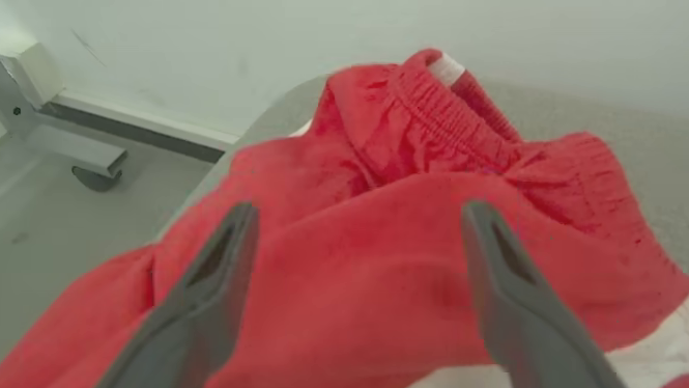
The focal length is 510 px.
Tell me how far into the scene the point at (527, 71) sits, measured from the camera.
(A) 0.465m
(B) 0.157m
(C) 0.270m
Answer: A
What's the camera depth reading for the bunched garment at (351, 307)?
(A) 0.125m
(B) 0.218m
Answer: A
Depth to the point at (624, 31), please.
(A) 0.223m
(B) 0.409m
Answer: B
